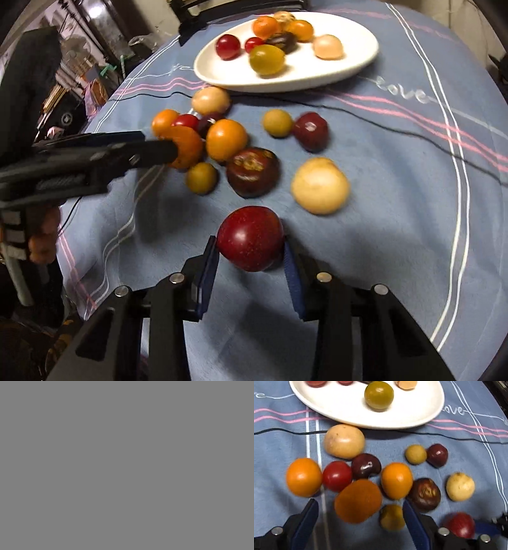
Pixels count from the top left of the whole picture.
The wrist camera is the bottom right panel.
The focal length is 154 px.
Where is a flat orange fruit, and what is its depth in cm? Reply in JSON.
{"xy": [357, 500], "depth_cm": 12.4}
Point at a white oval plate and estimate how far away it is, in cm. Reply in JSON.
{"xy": [334, 407], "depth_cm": 19.8}
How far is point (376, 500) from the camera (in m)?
0.131
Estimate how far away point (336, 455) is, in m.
0.162
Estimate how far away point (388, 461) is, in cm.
18.5
